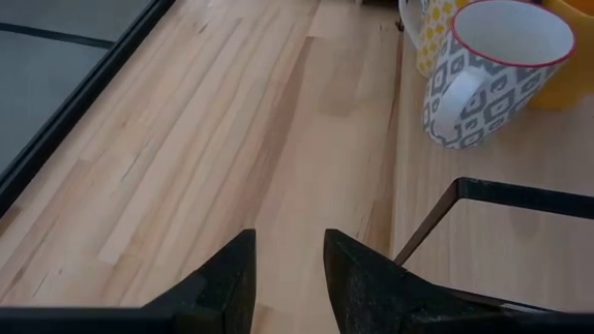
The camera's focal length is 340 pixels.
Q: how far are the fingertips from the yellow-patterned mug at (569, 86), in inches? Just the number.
14.4
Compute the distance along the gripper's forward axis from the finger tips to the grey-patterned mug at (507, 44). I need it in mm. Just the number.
184
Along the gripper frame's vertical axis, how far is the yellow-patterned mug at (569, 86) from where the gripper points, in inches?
up 1.6
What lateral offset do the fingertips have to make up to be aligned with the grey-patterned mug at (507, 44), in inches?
right 7.0
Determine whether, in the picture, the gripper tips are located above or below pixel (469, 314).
above
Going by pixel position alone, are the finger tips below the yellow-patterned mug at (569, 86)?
yes
